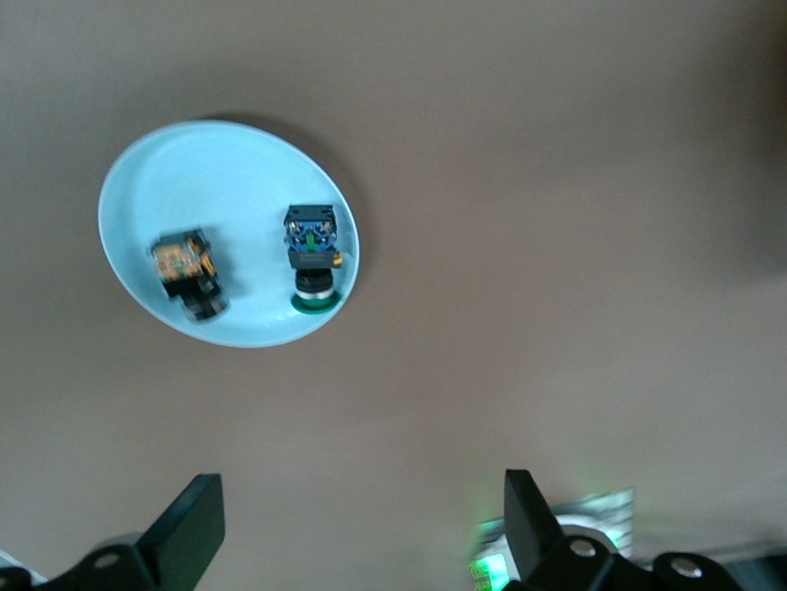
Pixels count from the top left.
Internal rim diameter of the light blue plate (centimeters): 17.7 cm
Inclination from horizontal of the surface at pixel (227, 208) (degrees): 1 deg
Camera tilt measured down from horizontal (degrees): 56 deg
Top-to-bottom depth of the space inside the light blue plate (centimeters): 1.8 cm
